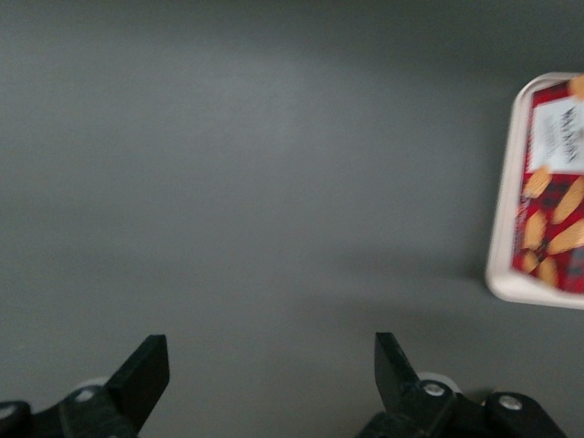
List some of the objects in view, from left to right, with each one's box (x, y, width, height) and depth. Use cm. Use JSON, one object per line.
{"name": "white plastic tray", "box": [485, 73, 99, 235], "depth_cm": 44.1}
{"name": "red almond snack package", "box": [486, 74, 98, 234], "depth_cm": 41.5}

